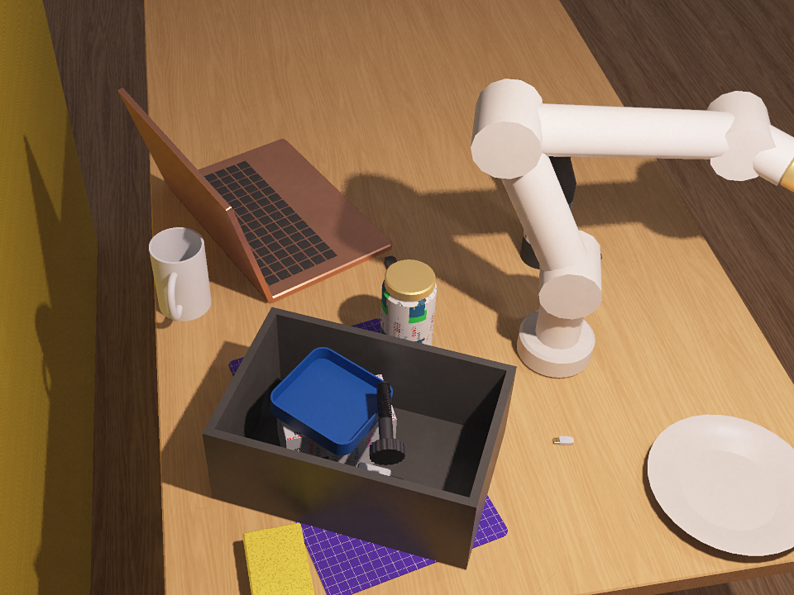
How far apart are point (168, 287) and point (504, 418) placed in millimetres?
455

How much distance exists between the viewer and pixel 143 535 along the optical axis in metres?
2.020

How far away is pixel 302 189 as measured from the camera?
5.082ft

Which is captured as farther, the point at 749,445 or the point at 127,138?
the point at 127,138

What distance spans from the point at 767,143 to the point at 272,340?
2.063ft

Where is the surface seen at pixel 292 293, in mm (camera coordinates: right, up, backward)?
(-144, 5, -1401)

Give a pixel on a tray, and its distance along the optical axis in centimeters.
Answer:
(328,401), 115.7 centimeters

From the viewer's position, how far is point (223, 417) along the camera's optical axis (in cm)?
110.5

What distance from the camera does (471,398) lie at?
1209mm

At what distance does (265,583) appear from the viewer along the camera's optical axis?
3.482ft

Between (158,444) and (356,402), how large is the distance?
3.736 ft

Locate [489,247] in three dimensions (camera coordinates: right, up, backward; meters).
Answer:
(0.135, 0.073, -1.489)

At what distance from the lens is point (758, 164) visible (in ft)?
3.960

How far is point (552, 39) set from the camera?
1.915 m

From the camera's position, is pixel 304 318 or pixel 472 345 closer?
pixel 304 318

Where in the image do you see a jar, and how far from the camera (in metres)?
(408, 302), 1.228 metres

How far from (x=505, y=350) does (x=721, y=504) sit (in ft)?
1.090

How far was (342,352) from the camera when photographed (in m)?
1.220

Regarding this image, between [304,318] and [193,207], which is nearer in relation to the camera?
[304,318]
